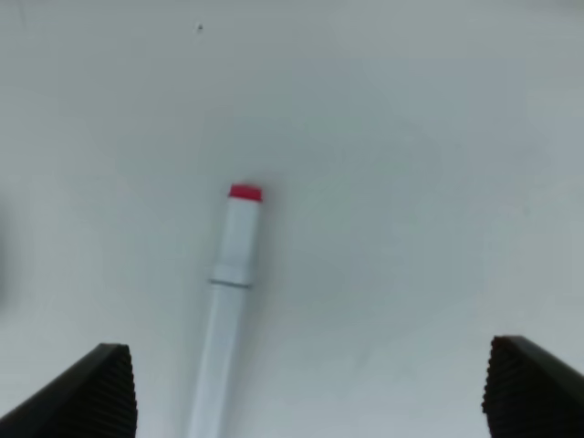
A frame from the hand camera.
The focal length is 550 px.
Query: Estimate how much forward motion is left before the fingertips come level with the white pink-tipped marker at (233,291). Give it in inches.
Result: Roughly 2.7 inches ahead of the tips.
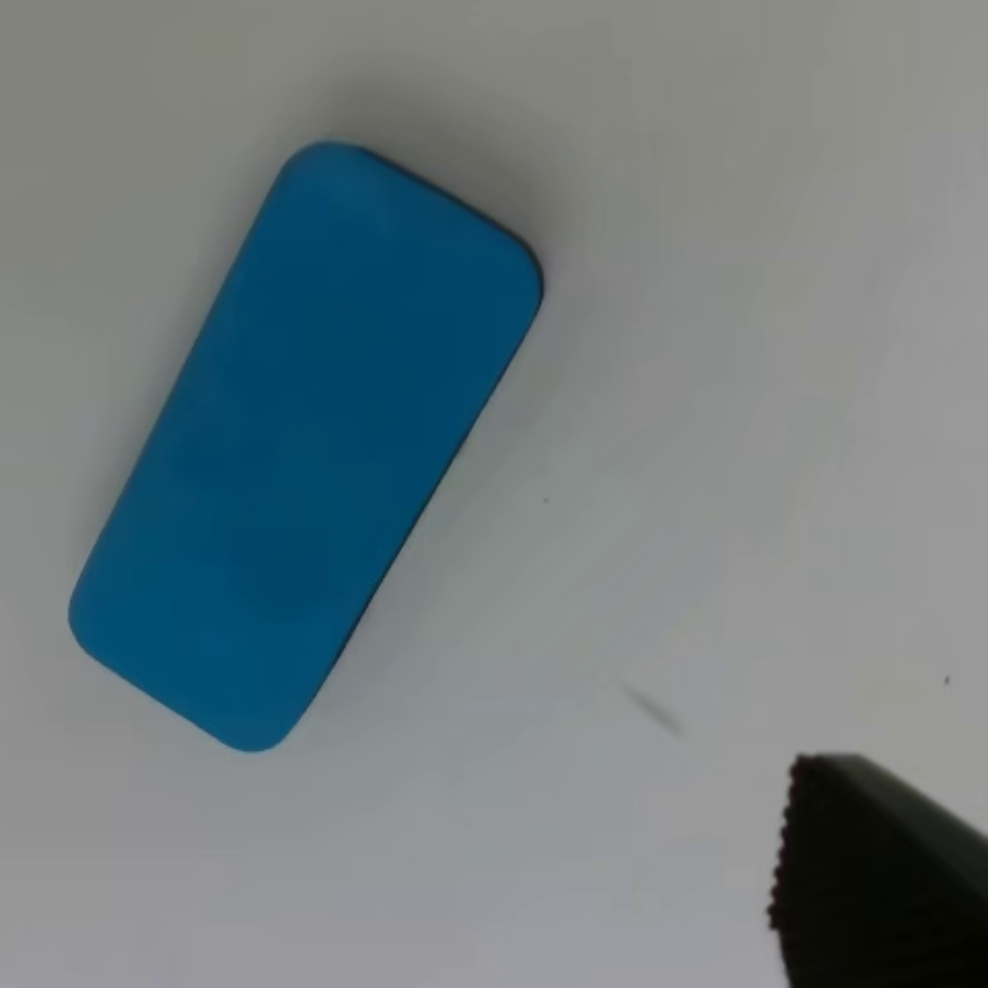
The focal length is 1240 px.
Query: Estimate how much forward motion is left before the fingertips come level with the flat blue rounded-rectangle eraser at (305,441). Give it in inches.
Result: Roughly 4.3 inches ahead of the tips.
